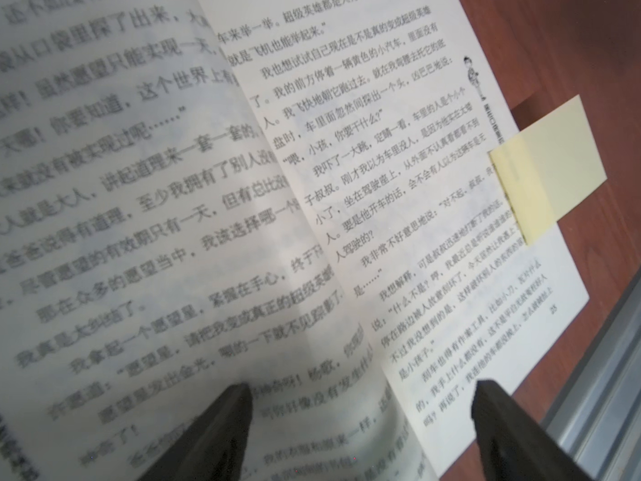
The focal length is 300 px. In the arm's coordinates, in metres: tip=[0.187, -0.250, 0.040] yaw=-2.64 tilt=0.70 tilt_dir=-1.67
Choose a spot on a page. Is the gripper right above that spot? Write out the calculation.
Page: pixel (352, 48)
Spot straight below the gripper: (334, 356)
Offset right in the image ≈ 0.007 m
Offset up in the image ≈ 0.123 m
Image right, in the arm's axes = (cos(yaw), sin(yaw)) = (cos(-2.64), sin(-2.64)) = (-0.877, -0.481)
Image up, in the arm's axes = (-sin(yaw), cos(yaw)) = (0.481, -0.877)
Move = offset right × image right + offset up × image up = 0.007 × (-0.877, -0.481) + 0.123 × (0.481, -0.877) = (0.053, -0.111) m
Goal = tip + move = (0.187, -0.250) + (0.053, -0.111) = (0.240, -0.361) m
Distance to move = √(0.053² + (-0.111)²) = 0.123 m
Lined up (within 0.02 m)? 0.123 ≥ 0.02, so no
